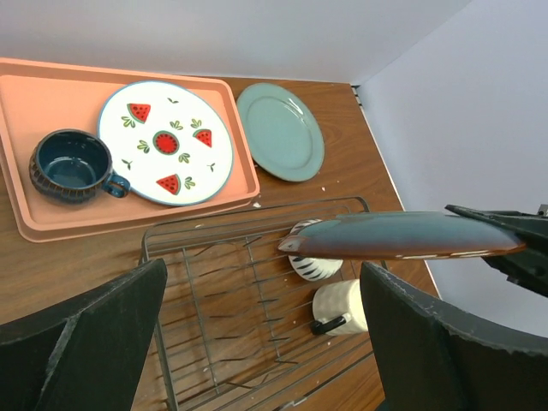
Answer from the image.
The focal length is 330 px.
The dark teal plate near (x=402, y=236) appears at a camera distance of 9.3 in.
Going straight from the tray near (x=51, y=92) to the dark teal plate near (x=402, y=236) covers 18.5 in.
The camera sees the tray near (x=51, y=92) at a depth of 17.2 in.
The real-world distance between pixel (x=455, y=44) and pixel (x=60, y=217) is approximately 34.1 in.
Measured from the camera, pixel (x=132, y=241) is 18.0 in away.
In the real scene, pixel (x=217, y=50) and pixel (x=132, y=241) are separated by 13.8 in, point to point.
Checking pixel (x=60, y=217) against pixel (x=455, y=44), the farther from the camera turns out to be pixel (x=455, y=44).
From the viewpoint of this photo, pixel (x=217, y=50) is 22.5 in away.
